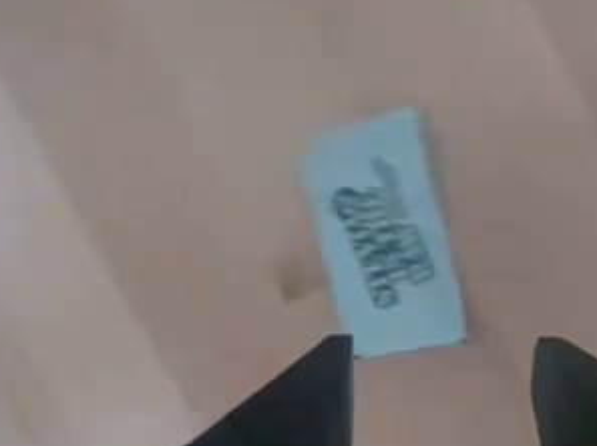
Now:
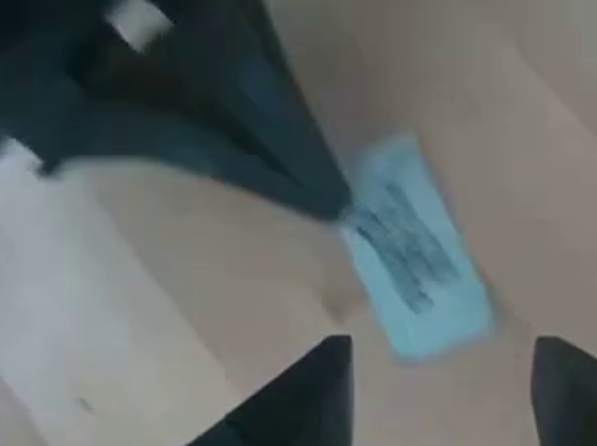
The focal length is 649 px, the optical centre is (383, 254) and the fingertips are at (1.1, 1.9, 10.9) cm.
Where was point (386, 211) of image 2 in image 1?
[369, 191]
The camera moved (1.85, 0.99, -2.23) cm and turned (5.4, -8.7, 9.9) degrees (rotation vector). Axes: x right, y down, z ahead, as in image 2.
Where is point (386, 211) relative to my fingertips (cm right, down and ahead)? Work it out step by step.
In image 1: (369, 191)
Lens distortion: small
Without the rotation = (369, 191) rotated by (-5.4, 8.7, -9.9) degrees = (462, 247)
Shift in x = 462 − 386 = 76 px
Pixels from centre = 462 − 383 = 79 px
Depth = (focal length × move right − pixels from centre × move ahead) / shift = (649 × 1.85 − 79 × (-2.23)) / 76 = (1200.65 − (-176.17)) / 76 = 1376.82 / 76 = 18.1 cm
Right of the camera = (x − centre x) × depth / focal length = (386 − 383) × 18.1 / 649 = 0.1 cm
Down from the camera = (y − centre y) × depth / focal length = (211 − 254) × 18.1 / 649 = -1.2 cm
From the fingertips = (right, down, depth) − fingertips = (0.1, -1.2, 18.1) − (1.1, 1.9, 10.9) = (-1.0, -3.1, 7.2) cm
Would the fingertips close on that exact spot? no
